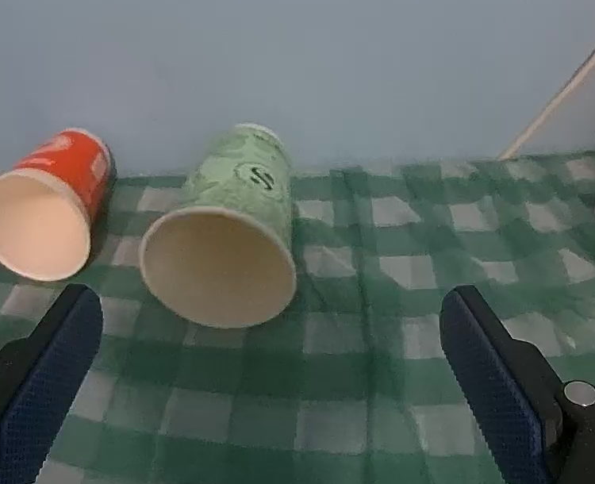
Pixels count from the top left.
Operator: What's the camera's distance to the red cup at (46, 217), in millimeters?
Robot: 352 mm
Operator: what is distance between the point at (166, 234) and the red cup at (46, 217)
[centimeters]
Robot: 15.3 cm
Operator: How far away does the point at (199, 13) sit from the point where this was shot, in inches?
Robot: 12.3 in
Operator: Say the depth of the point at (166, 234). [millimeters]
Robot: 265 mm
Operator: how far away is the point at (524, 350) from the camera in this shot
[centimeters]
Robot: 8.9 cm
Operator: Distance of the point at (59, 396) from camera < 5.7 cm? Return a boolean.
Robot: False
